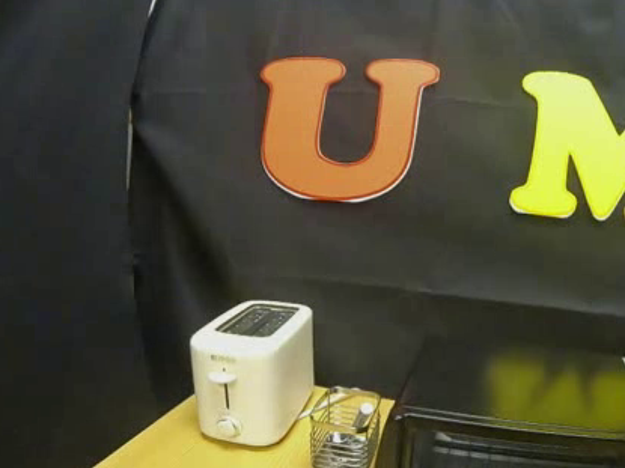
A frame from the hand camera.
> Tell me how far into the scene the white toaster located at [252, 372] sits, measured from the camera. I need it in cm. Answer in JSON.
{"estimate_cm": 53.2}
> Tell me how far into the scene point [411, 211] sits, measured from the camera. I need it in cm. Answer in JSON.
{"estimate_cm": 77.4}
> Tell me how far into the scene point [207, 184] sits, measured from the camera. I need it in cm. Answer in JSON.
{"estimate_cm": 85.8}
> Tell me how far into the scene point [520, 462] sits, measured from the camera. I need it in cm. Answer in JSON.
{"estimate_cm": 43.2}
